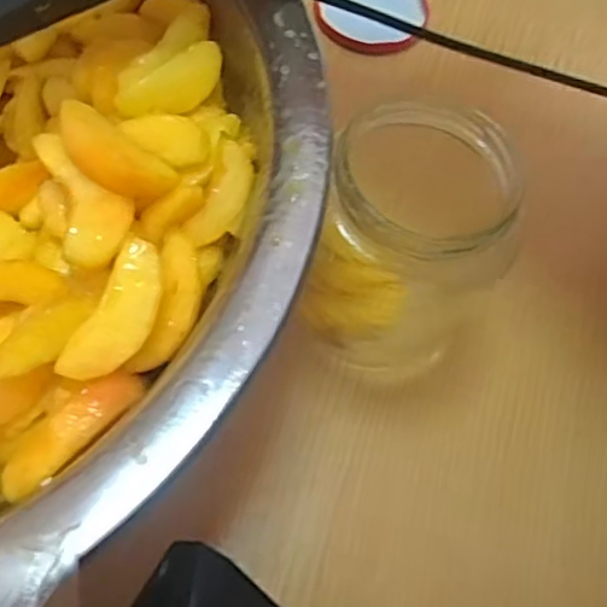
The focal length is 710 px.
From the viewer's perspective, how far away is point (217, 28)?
0.310 meters

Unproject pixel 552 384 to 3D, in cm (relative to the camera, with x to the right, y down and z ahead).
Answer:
(11.1, 3.3, 35.8)

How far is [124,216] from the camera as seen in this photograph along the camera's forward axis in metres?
0.252

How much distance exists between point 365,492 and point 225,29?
215mm

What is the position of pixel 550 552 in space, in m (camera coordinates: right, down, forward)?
(0.101, 0.100, 0.343)

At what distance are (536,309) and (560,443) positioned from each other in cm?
6.0

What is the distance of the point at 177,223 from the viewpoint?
0.852ft

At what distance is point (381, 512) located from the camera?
337 mm

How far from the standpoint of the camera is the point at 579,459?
35.3cm

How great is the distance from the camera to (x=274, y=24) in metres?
0.277

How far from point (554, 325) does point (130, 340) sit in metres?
0.215

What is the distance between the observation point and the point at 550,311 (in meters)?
0.360

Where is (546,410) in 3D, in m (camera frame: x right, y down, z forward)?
(0.108, 0.044, 0.357)

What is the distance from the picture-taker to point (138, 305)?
0.767ft

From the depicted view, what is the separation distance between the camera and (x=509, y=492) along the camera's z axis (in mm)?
348
